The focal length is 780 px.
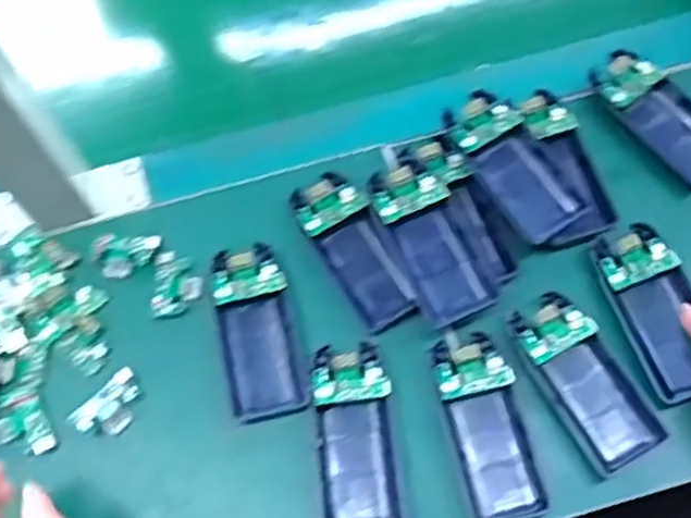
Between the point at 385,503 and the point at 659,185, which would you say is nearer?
the point at 385,503

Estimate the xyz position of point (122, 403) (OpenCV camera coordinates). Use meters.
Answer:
(-0.129, 0.083, 0.455)

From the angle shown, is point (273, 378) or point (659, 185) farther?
point (659, 185)

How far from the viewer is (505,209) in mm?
473

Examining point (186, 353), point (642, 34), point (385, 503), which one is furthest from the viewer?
point (642, 34)

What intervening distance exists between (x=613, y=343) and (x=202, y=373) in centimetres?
23.7

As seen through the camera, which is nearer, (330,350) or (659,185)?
(330,350)

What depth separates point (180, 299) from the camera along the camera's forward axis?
1.555 feet

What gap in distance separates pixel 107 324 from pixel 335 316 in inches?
5.45

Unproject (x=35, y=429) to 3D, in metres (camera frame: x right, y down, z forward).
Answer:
(-0.177, 0.097, 0.450)

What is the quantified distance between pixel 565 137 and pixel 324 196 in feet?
0.52

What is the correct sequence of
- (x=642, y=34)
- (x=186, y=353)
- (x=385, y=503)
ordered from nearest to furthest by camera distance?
(x=385, y=503)
(x=186, y=353)
(x=642, y=34)

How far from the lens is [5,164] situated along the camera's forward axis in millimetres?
433

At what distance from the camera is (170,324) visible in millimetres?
470

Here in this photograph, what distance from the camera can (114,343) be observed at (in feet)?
1.54

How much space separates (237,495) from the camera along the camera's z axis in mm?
435

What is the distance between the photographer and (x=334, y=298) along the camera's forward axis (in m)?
0.47

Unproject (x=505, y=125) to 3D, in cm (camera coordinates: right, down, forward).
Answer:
(9.8, -8.2, 47.9)

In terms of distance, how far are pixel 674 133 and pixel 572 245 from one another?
0.10 metres

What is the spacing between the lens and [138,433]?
0.45m

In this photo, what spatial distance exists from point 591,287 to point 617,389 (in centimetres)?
6.2

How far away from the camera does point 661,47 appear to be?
0.58 meters

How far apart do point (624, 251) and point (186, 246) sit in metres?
0.26
